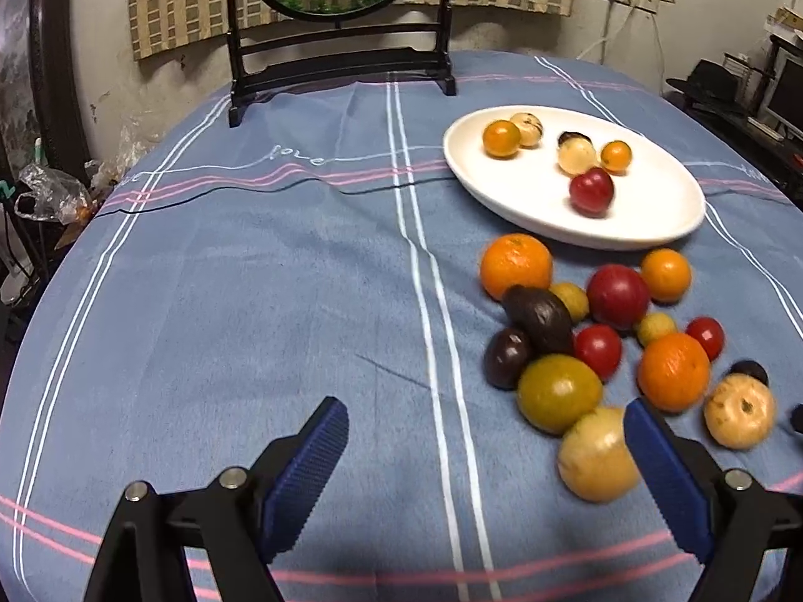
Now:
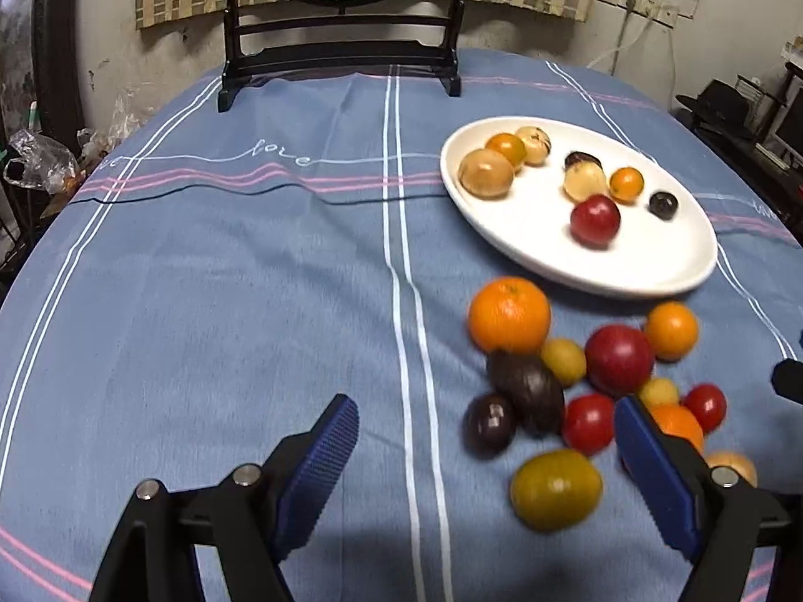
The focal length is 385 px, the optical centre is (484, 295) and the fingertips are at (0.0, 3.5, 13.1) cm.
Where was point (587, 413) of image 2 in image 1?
[594, 341]
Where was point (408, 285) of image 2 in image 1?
[423, 251]
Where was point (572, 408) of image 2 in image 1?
[579, 338]
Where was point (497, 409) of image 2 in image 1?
[514, 338]
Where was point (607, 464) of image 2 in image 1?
[617, 395]
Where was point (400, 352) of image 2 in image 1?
[421, 305]
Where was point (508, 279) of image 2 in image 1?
[512, 235]
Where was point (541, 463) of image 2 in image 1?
[548, 365]
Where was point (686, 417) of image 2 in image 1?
[682, 338]
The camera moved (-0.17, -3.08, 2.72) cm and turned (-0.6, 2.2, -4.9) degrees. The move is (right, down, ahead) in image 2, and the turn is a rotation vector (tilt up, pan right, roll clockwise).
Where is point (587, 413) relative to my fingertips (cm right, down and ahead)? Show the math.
In image 1: (594, 341)
Lens distortion: too large to triangulate
Estimated depth ≈ 17.5 cm
Right of the camera ≈ 5.0 cm
Down from the camera ≈ 5.7 cm
Offset = (right, down, depth) − fingertips = (5.0, 5.7, 17.5) − (0.0, 3.5, 13.1) = (5.0, 2.2, 4.4) cm
Is that point where the fingertips would close? no
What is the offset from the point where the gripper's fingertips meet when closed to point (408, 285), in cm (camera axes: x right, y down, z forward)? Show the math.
In image 1: (423, 251)
Lens distortion: small
Without the rotation = (423, 251) rotated by (0.6, -2.2, 4.9) degrees = (412, 241)
Shift in y = 241 − 285 = -44 px
Pixels from centre = 241 − 295 = -54 px
Depth = (focal length × move down − pixels from centre × move ahead) / shift = (385 × (-3.08) − (-54) × 2.72) / (-44) = (-1185.8 − (-146.88)) / (-44) = -1038.92 / (-44) = 23.6 cm
Right of the camera = (x − centre x) × depth / focal length = (408 − 484) × 23.6 / 385 = -4.7 cm
Down from the camera = (y − centre y) × depth / focal length = (285 − 295) × 23.6 / 385 = -0.6 cm
Offset = (right, down, depth) − fingertips = (-4.7, -0.6, 23.6) − (0.0, 3.5, 13.1) = (-4.7, -4.1, 10.5) cm
Is that point where the fingertips would close? no
